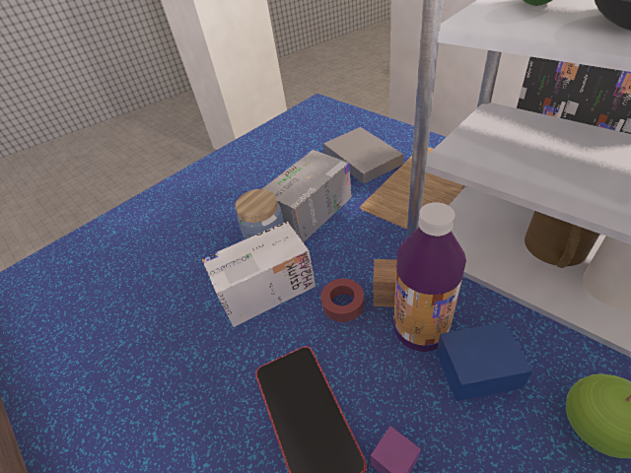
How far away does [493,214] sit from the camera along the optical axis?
22.77 inches

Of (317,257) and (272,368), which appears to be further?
(317,257)

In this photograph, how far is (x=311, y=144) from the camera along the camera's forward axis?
2.610 feet

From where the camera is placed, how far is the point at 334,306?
0.485 m

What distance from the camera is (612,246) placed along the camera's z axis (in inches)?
16.42

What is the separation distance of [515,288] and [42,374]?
60.8cm

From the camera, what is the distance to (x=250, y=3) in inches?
66.91

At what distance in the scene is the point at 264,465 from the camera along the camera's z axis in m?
0.385

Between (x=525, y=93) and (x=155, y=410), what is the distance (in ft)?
2.092

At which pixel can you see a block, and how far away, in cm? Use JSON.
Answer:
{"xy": [394, 453], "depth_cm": 35.0}

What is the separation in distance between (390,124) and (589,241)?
45.7 cm

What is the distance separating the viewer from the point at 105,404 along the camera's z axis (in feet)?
1.478

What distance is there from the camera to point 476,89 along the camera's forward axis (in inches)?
38.74

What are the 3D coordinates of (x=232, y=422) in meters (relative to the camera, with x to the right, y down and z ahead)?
(-0.091, 0.203, 0.419)

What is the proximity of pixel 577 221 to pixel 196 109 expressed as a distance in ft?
8.689

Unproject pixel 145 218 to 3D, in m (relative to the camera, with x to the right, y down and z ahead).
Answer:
(-0.305, -0.033, 0.688)

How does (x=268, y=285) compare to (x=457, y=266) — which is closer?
(x=457, y=266)

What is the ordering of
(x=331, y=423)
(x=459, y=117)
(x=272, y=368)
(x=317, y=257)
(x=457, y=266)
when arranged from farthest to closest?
(x=459, y=117) > (x=317, y=257) > (x=272, y=368) > (x=331, y=423) > (x=457, y=266)

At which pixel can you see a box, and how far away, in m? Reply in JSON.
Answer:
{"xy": [312, 191], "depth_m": 0.568}
